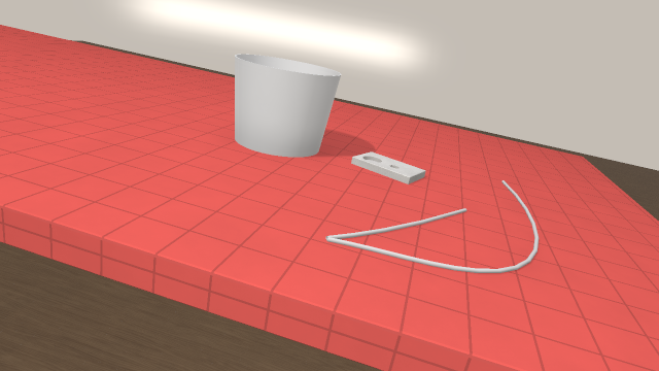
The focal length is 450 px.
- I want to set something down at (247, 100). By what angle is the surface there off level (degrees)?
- 84°
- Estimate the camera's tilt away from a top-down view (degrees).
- 70°
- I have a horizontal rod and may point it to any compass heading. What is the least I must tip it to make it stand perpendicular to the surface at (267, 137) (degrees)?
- 6°
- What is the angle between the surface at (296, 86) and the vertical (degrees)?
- 6°
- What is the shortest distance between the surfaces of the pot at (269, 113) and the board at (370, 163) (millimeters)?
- 44 mm
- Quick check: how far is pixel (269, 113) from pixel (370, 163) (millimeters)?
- 129 mm
